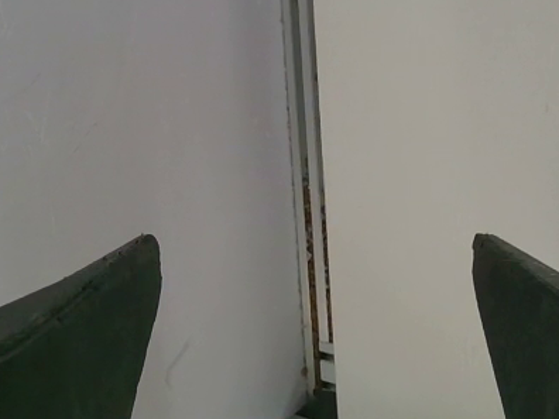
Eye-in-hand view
As far as I can tell, the surface at x=212, y=343 is 47.4 centimeters from the camera.
Along the camera's viewing axis, the surface at x=154, y=19 is 40.2 centimeters out.
Of the surface at x=161, y=61 and the surface at x=52, y=325, the more remote from the camera is the surface at x=161, y=61.
Measured in 3D, the distance from the surface at x=346, y=209 to the surface at x=52, y=325 is 37.6 centimeters.
